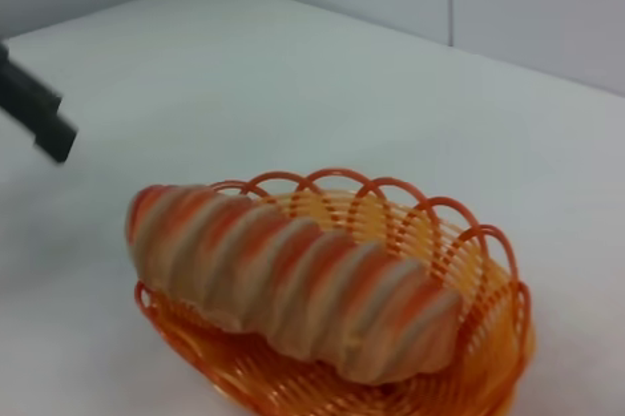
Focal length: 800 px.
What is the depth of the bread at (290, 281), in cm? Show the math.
True span ≈ 5.6 cm
Edge pixels: (268, 341), (314, 221)
Apparent span = sqrt((314 - 268)^2 + (341 - 221)^2) = 129 px
Distance = focal length * true span / apparent span = 800 * 5.6 / 129 = 34.7 cm
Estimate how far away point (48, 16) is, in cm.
94.1
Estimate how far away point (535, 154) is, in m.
0.502
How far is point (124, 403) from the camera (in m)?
0.364
